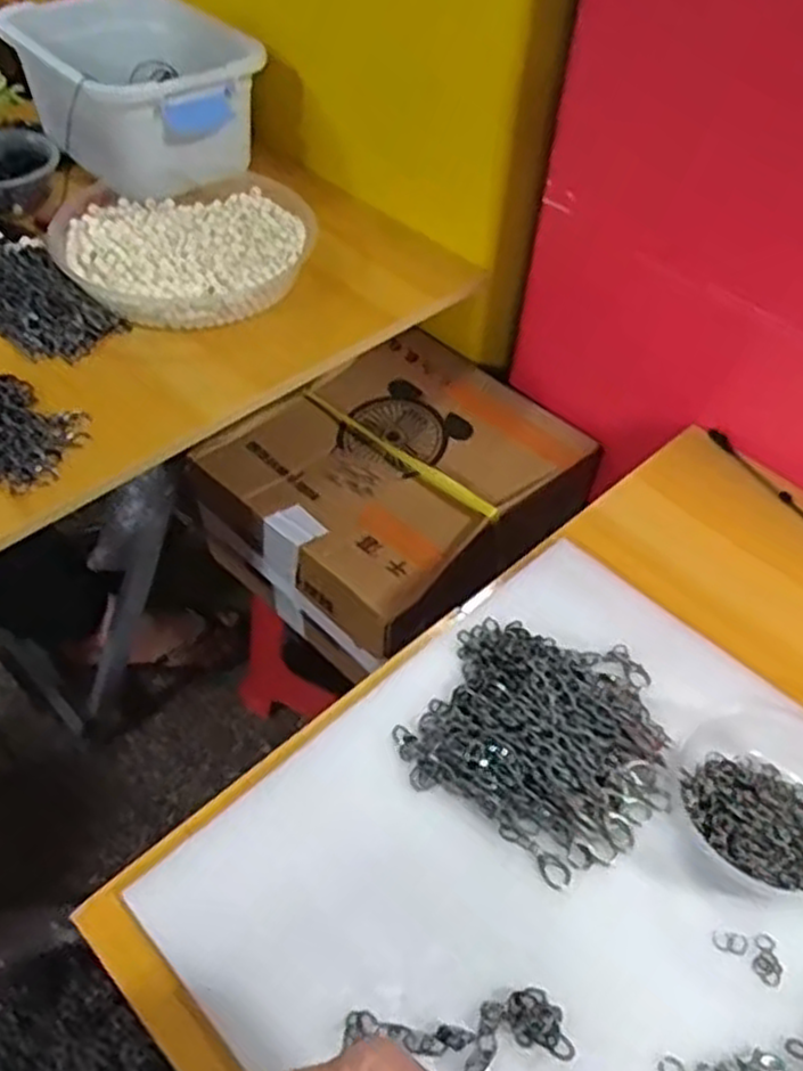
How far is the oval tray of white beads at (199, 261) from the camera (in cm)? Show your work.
Opposite edges: (49, 253), (317, 234)
Physical size ~ 26.1 cm
Size in pixels = sqrt((317 - 49)**2 + (253 - 234)**2) = 269 px
Focal length ~ 850 px
Depth = focal length * physical size / size in pixels = 850 * 26.1 / 269 = 82.5 cm
